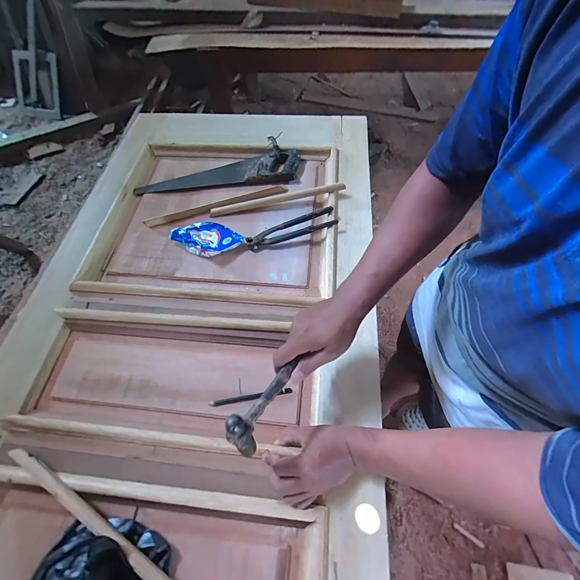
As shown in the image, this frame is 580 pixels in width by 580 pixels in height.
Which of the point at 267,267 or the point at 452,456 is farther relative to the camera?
the point at 267,267

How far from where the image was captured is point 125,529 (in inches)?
17.50

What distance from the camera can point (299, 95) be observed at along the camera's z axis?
227.8 centimetres

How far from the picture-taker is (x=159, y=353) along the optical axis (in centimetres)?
60.6

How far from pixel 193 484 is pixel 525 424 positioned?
20.22 inches

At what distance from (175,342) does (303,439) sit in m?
0.33

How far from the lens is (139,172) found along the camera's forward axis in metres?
0.86

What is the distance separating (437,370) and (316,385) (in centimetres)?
24.2

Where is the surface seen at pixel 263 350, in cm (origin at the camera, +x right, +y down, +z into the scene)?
(-5.3, 12.2, 59.6)

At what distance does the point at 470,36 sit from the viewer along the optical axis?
118.3 centimetres

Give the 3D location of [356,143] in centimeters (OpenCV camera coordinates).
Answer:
(20.1, -44.5, 89.7)

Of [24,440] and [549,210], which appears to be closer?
[549,210]

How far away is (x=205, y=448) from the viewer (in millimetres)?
504

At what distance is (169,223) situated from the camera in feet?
2.56

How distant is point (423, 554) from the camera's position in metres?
1.06

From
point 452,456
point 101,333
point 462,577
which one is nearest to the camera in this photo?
point 452,456

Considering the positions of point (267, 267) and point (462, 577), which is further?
point (462, 577)

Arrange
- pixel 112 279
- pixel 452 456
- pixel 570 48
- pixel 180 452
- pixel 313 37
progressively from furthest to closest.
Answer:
pixel 313 37 → pixel 112 279 → pixel 180 452 → pixel 452 456 → pixel 570 48

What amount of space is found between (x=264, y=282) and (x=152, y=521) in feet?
1.53

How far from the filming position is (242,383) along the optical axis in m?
0.57

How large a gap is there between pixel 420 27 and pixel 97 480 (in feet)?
5.75

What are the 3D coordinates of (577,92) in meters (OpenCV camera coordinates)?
(0.192, -0.132, 0.198)

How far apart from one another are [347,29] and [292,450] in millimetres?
1478
